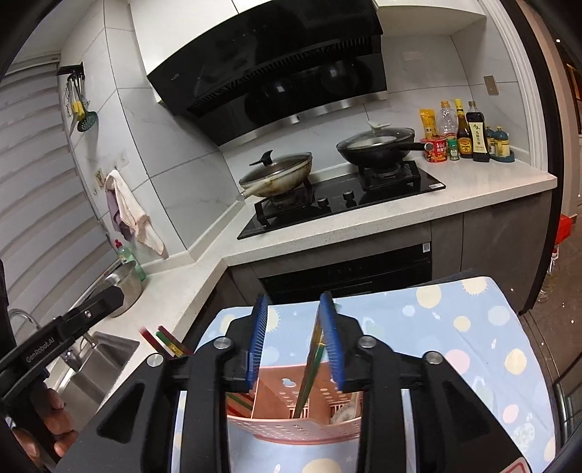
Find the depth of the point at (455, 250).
Approx. 59.4 centimetres.
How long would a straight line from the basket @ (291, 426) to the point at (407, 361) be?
Approx. 18.1 centimetres.
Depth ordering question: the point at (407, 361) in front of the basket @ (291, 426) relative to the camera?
Yep.
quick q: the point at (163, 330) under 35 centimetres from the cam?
Yep.
